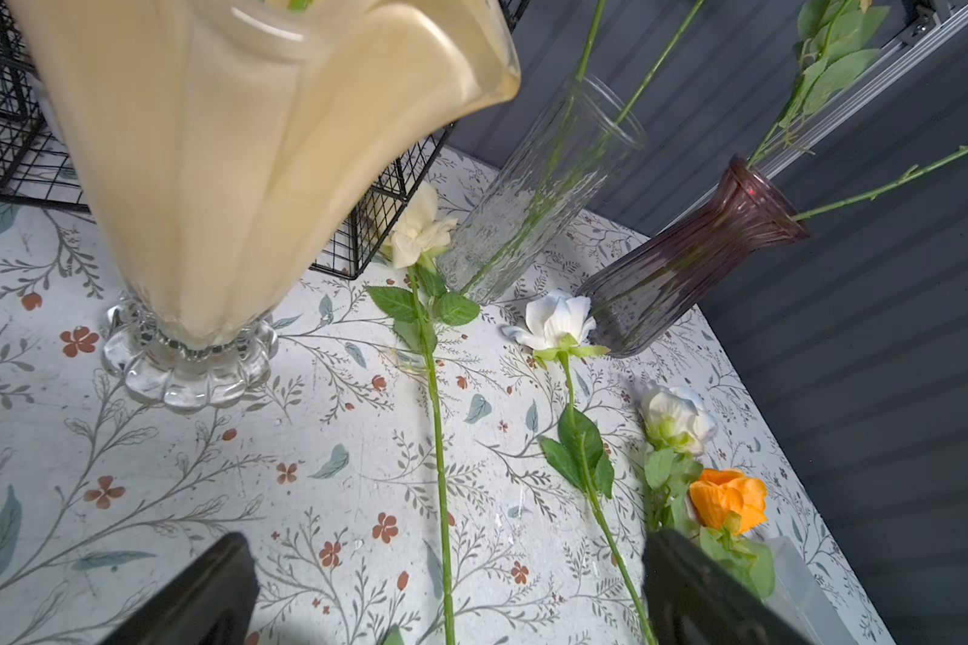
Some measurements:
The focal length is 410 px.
To move the purple vase near (658,280) toward the middle of the image, do I slide it right or left?
left
To stack the white rose near (678,422) on top of the yellow vase near (237,111), which way across the picture must the white rose near (678,422) be moved, right or left?
left
From the middle of the image, which direction, left or right, should a sideways sweep go so that it meets the yellow vase near (237,111) on its way to the border?
left
If you stood where the camera is, facing the same way, which way, right or left, would you turn your head to look straight at the purple vase near (658,280)?
right
If the purple vase near (658,280) were put where the yellow vase near (237,111) is and the yellow vase near (237,111) where the purple vase near (658,280) is, would the yellow vase near (237,111) be moving away from the camera?
yes
